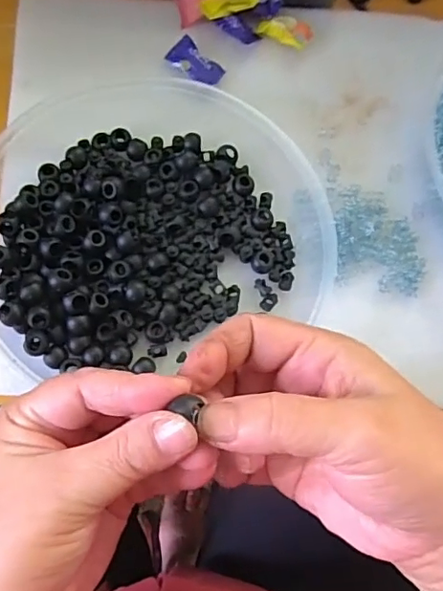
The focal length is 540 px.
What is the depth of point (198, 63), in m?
0.400
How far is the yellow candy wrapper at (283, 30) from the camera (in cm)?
42.2
